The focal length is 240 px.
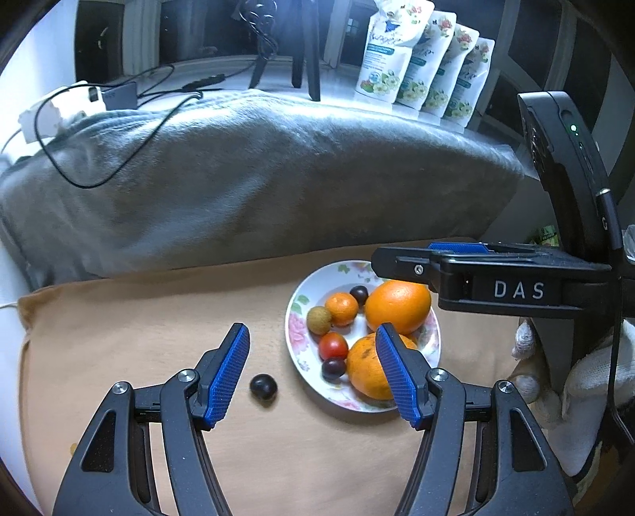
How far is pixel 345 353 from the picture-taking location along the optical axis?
0.754 ft

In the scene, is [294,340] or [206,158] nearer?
[206,158]

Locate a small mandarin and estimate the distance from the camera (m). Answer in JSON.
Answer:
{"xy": [341, 308], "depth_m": 0.256}

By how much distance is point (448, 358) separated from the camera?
10.27 inches

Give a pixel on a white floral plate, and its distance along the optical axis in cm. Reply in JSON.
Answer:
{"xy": [295, 318], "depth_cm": 24.8}

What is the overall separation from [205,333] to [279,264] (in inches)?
5.04

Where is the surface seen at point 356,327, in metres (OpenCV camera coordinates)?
(0.050, 0.076, 0.274)

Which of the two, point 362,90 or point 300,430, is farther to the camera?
point 362,90

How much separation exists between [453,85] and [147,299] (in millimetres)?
614

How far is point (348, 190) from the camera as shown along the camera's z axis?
25.2cm

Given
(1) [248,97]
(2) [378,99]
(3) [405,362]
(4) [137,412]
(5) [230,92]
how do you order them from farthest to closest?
(2) [378,99] > (5) [230,92] > (1) [248,97] > (3) [405,362] > (4) [137,412]

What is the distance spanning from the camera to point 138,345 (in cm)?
21.5

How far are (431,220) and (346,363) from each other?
0.25 metres

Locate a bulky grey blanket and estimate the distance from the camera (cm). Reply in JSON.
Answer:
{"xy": [258, 179], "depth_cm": 20.8}

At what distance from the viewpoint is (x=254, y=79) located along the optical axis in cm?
25.2

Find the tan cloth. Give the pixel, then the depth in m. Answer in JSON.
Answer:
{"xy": [139, 318], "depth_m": 0.235}

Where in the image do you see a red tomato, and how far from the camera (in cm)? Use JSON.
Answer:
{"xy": [332, 345], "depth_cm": 23.1}

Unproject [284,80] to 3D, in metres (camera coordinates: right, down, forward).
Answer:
(-0.054, -0.331, 0.344)

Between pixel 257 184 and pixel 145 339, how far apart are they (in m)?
0.22

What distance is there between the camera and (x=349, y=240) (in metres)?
0.32

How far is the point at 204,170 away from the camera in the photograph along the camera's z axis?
0.19 metres

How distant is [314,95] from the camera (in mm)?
248

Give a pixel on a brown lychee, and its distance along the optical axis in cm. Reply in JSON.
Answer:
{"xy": [318, 320], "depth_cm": 24.1}
